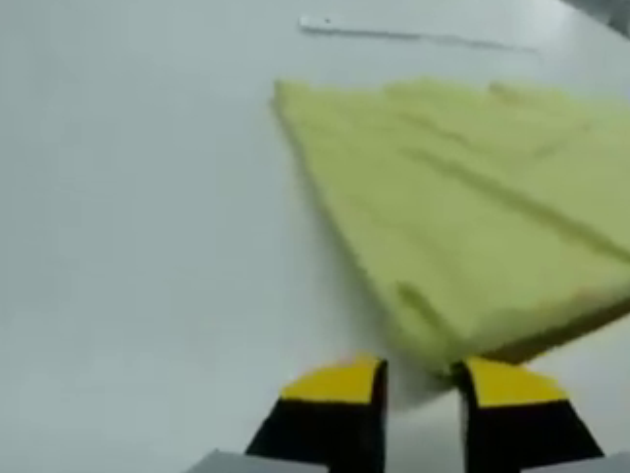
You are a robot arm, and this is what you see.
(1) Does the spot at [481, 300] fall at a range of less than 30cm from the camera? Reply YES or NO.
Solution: YES.
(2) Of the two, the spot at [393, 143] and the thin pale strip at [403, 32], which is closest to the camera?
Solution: The spot at [393, 143].
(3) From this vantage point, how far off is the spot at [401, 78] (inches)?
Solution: 12.0in.
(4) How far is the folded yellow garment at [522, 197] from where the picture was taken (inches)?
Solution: 7.8in.
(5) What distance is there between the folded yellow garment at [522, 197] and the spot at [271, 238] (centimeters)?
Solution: 13.1cm.
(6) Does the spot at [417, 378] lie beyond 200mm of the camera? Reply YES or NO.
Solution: NO.
